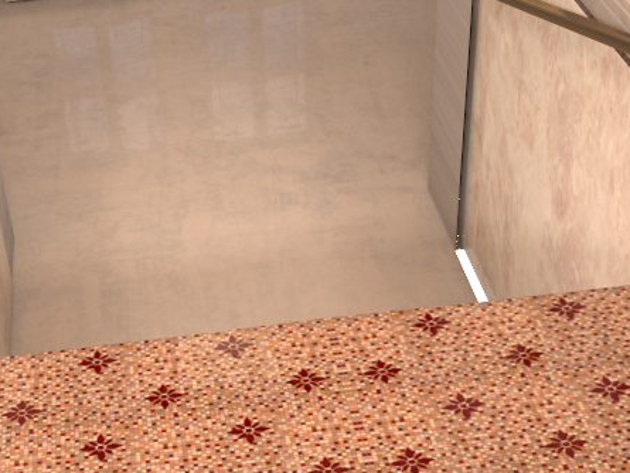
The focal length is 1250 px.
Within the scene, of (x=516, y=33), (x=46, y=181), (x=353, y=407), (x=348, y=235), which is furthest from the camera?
(x=46, y=181)

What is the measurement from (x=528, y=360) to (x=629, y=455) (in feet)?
2.07

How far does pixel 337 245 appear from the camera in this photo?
11.3 meters

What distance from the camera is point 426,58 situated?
14.5 metres

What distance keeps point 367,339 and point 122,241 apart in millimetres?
6636

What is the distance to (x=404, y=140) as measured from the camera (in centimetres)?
1294

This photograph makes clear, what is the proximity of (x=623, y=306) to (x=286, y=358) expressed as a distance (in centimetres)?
142

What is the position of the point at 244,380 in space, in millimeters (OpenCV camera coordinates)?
(-280, 571, 4963)

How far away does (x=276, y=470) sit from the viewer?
4.51 metres

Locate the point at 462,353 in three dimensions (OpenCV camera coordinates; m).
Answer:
(0.59, 0.47, 5.09)

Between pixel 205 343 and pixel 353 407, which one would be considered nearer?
pixel 353 407

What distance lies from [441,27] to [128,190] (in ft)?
11.0

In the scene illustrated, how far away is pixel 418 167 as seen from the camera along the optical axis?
40.9 ft

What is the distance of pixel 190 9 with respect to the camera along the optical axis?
52.5ft

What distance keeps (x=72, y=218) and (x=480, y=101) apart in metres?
4.00

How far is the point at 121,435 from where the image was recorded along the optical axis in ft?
15.4

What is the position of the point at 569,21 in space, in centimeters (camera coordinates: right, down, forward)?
(141, -118, 746)

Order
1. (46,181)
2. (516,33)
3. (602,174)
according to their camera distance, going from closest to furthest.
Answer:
(602,174) → (516,33) → (46,181)

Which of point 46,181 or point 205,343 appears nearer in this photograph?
point 205,343

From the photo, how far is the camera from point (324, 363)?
5.05 meters

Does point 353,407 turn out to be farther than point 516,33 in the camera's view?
No

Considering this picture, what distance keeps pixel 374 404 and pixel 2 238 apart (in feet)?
21.2

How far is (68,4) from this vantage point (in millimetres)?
16300
